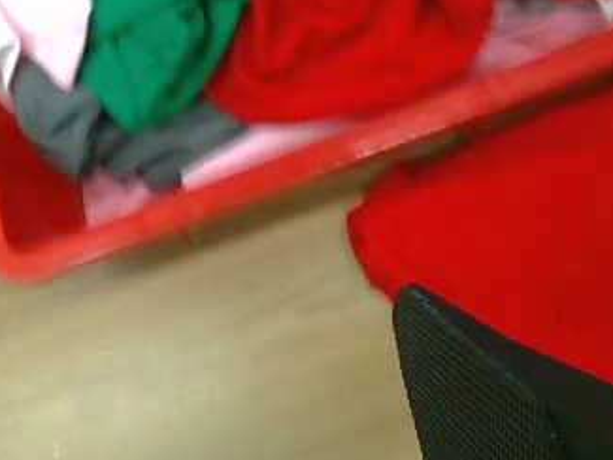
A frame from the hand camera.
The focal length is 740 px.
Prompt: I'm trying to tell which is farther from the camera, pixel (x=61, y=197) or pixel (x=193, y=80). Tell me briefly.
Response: Farther: pixel (x=61, y=197)

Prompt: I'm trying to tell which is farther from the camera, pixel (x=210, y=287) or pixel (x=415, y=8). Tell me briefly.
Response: Farther: pixel (x=210, y=287)

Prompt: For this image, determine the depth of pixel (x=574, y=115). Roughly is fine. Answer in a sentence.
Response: Pixel (x=574, y=115) sits about 33 centimeters away.

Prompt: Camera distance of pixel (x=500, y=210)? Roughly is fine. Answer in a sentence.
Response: That's 33 centimeters.

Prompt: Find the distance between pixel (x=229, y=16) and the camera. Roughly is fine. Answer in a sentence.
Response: It's about 29 centimeters away.

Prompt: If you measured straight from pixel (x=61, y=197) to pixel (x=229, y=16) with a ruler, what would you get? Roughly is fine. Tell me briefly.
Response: approx 13 centimeters

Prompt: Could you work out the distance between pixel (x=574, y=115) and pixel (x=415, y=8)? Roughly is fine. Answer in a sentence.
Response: The distance is about 9 centimeters.

